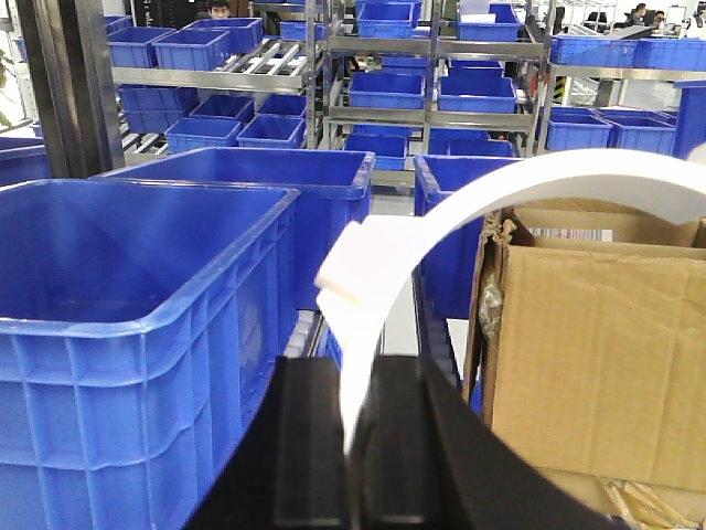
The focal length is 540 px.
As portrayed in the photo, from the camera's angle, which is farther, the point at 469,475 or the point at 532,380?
the point at 532,380

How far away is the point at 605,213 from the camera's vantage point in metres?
0.573

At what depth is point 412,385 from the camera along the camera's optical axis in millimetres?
100

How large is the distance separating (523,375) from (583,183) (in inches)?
10.69

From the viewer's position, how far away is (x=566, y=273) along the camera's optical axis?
0.336 m

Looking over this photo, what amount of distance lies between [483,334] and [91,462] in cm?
25.0

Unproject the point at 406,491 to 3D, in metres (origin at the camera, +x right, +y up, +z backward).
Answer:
(0.007, -0.035, -0.078)

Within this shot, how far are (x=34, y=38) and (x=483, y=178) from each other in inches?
33.65

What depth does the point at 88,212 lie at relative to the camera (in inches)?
25.12

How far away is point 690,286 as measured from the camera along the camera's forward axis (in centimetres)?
32.7

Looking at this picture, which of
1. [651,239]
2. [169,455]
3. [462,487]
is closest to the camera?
[462,487]

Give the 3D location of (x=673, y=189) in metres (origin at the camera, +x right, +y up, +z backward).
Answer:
(0.063, 0.011, -0.110)

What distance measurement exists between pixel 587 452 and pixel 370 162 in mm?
569

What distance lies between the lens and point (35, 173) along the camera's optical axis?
90.0 cm

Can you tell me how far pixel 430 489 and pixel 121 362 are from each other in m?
0.219

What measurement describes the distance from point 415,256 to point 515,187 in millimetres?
24

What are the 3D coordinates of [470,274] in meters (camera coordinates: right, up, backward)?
(0.139, -0.034, -0.655)

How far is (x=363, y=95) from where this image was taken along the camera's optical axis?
2384 mm

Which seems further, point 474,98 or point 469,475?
point 474,98

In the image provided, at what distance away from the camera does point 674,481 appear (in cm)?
35.6

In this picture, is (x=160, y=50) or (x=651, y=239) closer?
(x=651, y=239)

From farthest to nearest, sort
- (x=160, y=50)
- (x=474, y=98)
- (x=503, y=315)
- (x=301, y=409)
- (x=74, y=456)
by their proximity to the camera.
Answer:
1. (x=474, y=98)
2. (x=160, y=50)
3. (x=503, y=315)
4. (x=74, y=456)
5. (x=301, y=409)

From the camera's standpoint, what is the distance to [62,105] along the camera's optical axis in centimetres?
80.1
